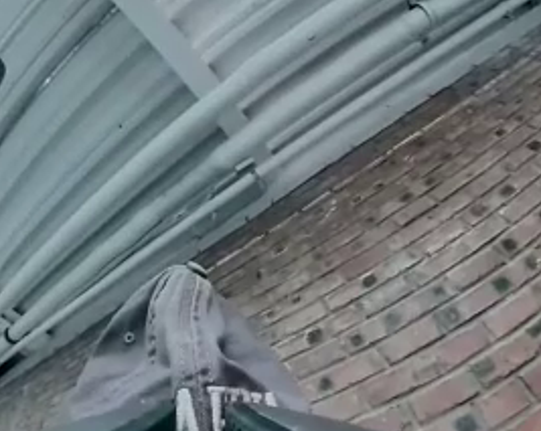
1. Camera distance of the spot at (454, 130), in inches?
36.5 in, roughly.
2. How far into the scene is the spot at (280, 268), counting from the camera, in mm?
About 908 mm.
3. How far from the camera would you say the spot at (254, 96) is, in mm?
It's 1233 mm away.
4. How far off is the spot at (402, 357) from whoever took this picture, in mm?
It's about 528 mm away.
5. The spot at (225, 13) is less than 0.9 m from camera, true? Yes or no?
no
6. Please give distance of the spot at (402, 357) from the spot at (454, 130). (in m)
My estimate is 0.737 m.
